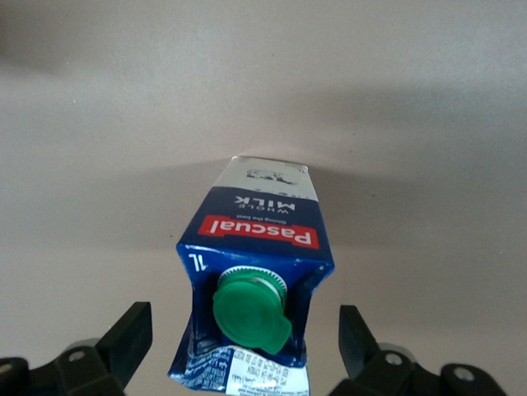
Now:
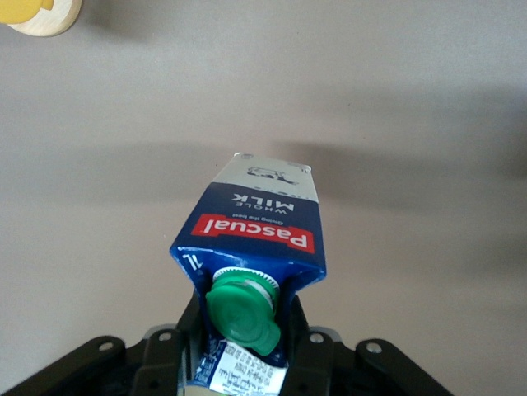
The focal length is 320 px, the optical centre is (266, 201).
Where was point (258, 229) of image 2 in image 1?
moved
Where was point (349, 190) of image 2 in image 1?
[354, 265]
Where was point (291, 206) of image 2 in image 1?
moved
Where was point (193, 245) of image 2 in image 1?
moved
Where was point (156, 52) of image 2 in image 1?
[75, 88]
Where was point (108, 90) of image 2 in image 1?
[13, 141]
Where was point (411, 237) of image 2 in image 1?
[440, 320]
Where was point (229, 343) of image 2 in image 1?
moved
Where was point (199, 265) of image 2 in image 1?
moved
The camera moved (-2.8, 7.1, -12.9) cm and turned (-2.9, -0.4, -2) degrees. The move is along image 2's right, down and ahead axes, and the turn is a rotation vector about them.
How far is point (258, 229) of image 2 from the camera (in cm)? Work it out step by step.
Same point in image 1: it moved, so can't triangulate
Estimated depth ≈ 15.2 cm
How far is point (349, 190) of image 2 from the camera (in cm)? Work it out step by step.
Same point in image 1: (354, 265)
Lens distortion: small
Without the rotation = (354, 265) rotated by (2.9, 0.4, 2) degrees = (354, 251)
Shift in y = 251 − 190 = 61 px
Pixels from centre = 251 − 201 = 50 px
Depth = (focal length × move down − pixels from centre × move ahead) ÷ shift = (320 × 7.1 − 50 × (-12.9)) ÷ 61 = (2272 − (-645)) ÷ 61 = 2917 ÷ 61 = 47.8 cm
